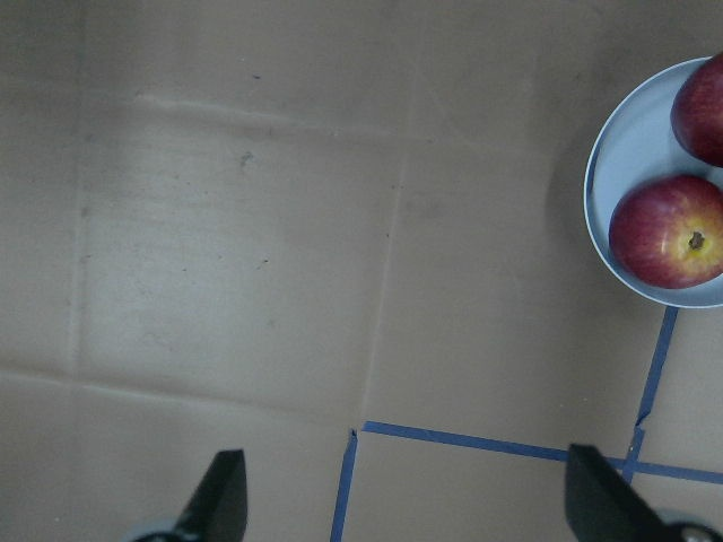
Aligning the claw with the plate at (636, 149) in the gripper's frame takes 192 mm to the right and 126 mm up.
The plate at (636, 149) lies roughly 340 mm from the fingertips.
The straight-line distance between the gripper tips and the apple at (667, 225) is 276 mm.
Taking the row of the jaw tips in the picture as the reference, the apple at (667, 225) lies above it.
